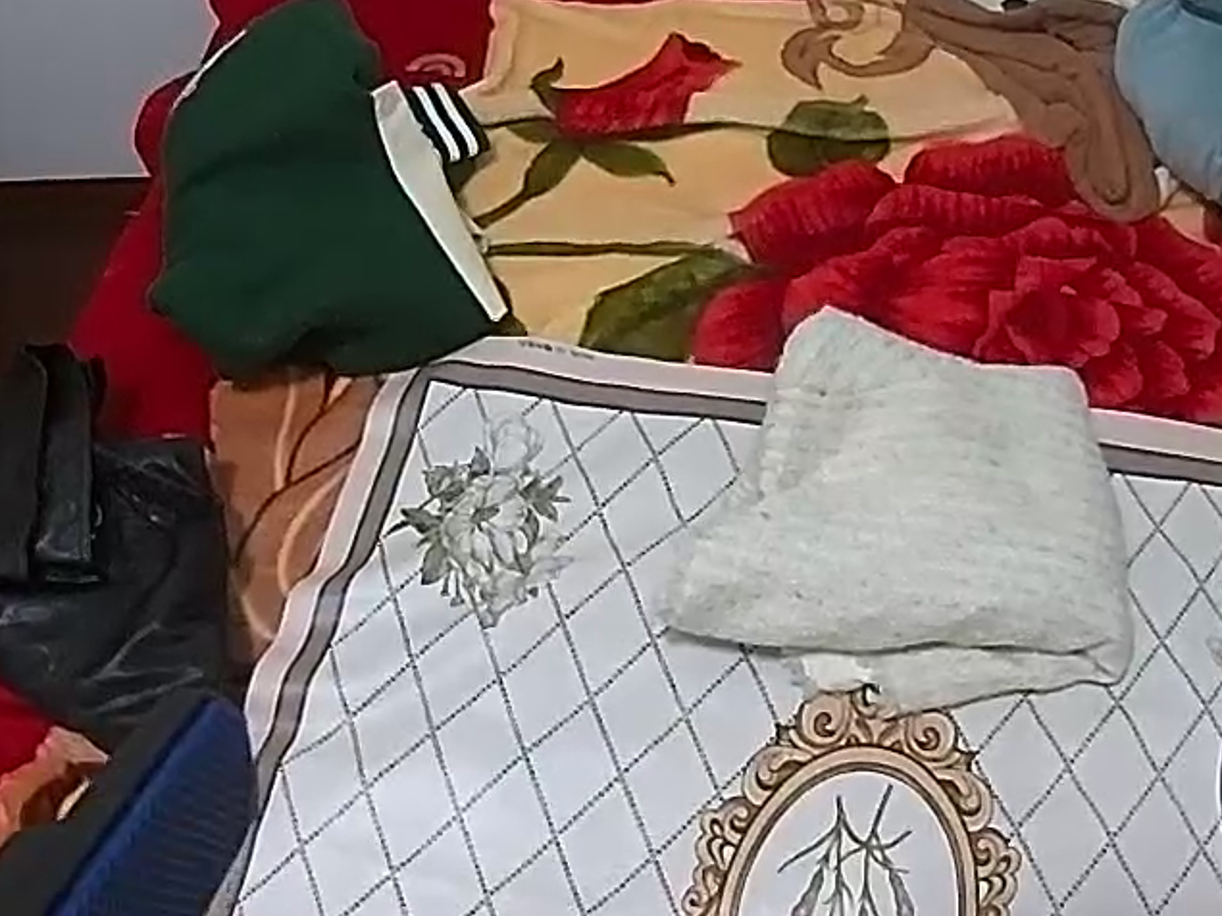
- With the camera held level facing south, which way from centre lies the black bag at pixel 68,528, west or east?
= east
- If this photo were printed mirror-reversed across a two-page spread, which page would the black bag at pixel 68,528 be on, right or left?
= right
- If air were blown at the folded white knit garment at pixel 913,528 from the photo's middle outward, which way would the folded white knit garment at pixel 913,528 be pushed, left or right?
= right
